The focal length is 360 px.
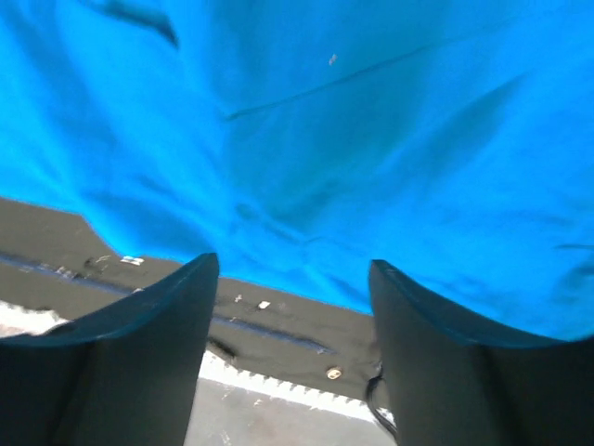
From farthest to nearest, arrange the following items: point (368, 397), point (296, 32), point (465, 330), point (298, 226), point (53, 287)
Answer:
point (368, 397) > point (53, 287) > point (298, 226) > point (296, 32) > point (465, 330)

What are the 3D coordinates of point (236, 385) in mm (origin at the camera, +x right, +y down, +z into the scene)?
(-49, 128, 285)

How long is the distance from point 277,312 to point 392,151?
0.422 feet

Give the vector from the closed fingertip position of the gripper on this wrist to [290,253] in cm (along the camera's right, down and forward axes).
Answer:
(-0.2, 0.0, 6.1)

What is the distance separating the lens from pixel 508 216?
0.603 ft

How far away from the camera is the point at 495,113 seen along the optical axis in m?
0.160

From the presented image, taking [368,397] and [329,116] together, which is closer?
[329,116]

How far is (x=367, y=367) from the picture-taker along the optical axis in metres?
0.257

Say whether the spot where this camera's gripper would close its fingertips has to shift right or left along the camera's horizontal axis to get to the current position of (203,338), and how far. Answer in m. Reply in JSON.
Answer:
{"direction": "left", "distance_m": 0.031}

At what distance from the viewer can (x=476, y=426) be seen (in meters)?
0.065

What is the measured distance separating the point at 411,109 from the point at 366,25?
0.040m

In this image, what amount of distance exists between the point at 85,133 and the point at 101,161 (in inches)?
0.62

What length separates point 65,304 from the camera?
0.844 ft

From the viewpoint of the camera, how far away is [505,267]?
0.655ft

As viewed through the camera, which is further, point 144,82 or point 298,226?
point 298,226

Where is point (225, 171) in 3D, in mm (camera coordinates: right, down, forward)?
(-38, -26, 187)

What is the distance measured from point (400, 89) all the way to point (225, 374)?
0.777 feet

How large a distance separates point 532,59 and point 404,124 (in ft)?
0.181

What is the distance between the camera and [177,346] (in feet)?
0.331

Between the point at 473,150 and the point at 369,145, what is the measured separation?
1.92 inches

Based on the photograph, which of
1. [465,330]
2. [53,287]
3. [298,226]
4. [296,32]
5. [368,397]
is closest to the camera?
[465,330]

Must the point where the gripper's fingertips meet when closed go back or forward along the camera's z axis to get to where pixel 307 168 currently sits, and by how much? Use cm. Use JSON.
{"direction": "forward", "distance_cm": 3.0}

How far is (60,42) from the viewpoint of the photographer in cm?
16.1

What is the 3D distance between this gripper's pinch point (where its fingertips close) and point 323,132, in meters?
0.065

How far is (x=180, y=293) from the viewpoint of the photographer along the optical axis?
103 millimetres

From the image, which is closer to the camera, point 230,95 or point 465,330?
point 465,330

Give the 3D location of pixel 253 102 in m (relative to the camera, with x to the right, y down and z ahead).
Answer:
(-0.020, -0.055, 0.166)
